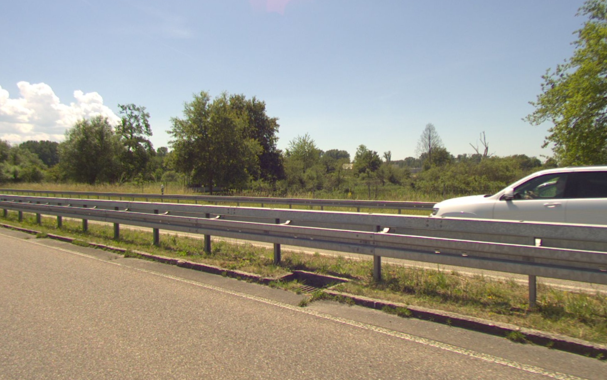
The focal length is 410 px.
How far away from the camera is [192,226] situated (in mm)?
8277

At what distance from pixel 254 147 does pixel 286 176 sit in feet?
53.3

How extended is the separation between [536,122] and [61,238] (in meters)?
22.9

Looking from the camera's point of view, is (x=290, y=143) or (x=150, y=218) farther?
(x=290, y=143)

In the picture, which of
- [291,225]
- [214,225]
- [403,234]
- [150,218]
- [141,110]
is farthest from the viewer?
[141,110]

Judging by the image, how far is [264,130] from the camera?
2180 inches

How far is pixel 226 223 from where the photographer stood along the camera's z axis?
750 cm

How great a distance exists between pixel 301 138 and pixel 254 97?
1651cm

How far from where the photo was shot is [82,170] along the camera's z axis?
61.1 m

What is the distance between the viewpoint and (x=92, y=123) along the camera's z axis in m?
63.0

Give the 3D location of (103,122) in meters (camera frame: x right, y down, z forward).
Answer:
(-30.47, -9.95, 63.07)

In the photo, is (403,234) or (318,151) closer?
(403,234)

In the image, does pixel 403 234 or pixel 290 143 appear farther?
pixel 290 143

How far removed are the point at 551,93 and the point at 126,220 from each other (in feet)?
70.1

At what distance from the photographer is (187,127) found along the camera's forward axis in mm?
39585

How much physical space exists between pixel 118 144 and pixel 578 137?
6121 centimetres

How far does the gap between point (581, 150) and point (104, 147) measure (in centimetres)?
5980

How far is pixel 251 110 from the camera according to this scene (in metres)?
57.3

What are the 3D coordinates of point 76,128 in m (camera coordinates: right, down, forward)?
(-33.28, -8.72, 60.53)

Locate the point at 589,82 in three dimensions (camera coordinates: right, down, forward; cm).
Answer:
(1392, -509, 1997)

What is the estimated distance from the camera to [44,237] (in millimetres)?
11685

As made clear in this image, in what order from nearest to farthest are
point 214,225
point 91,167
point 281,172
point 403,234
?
point 403,234
point 214,225
point 281,172
point 91,167

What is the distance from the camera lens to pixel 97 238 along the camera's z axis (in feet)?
35.4
